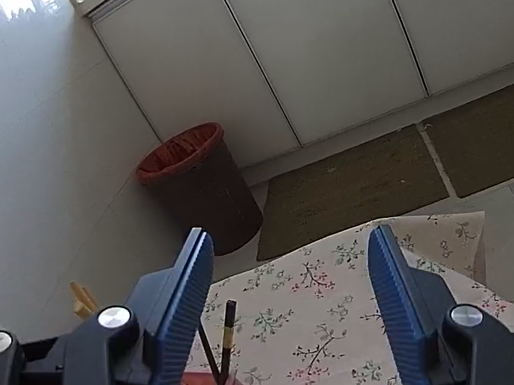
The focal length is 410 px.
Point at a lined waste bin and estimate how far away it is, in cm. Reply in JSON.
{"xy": [193, 175], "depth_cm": 96.9}
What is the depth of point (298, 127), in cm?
120.3
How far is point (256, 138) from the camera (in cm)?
123.0
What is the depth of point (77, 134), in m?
0.906
